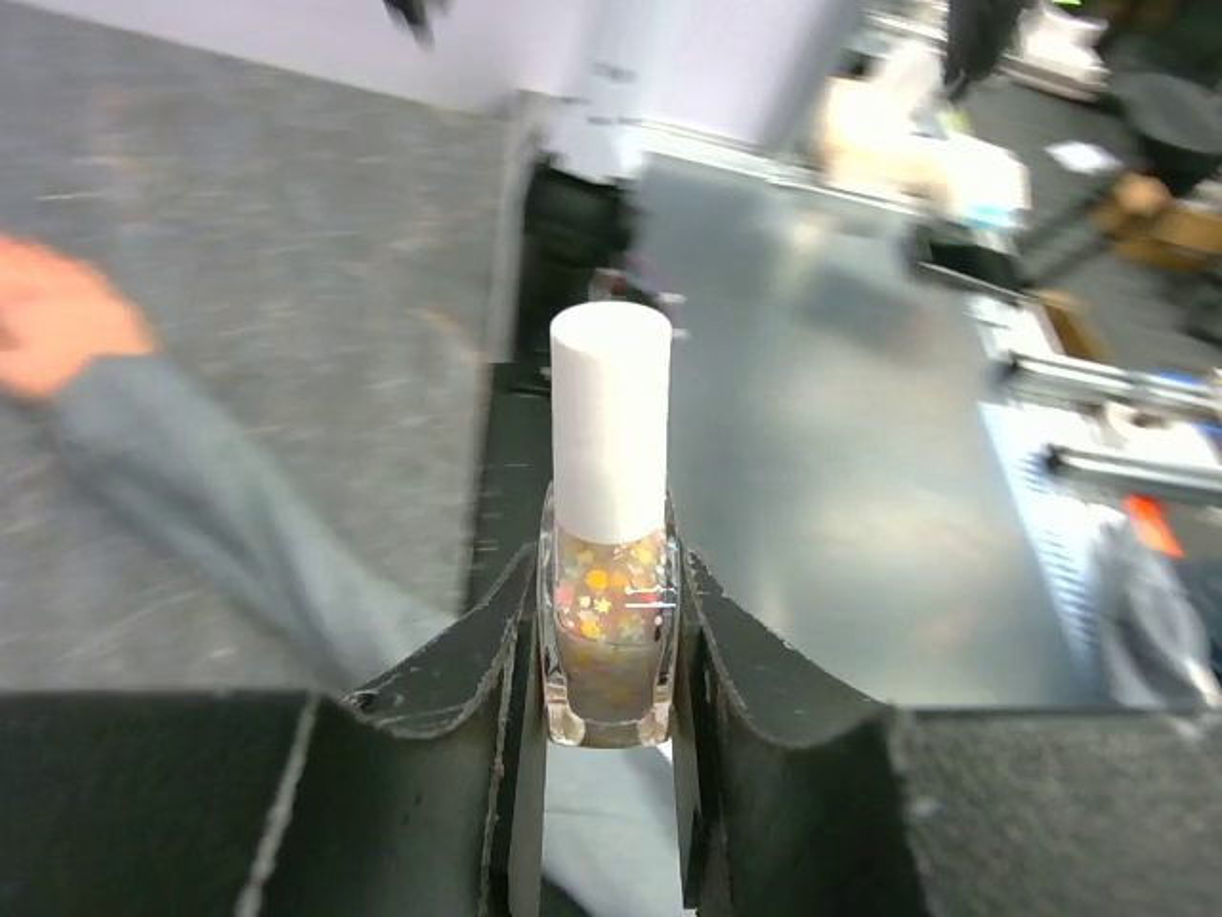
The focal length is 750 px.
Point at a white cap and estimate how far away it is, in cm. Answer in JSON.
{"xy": [611, 423], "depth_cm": 9.8}
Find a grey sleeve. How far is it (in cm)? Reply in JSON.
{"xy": [212, 497], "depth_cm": 40.8}
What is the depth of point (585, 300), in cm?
59.3
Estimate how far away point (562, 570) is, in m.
0.108
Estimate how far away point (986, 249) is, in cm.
85.5
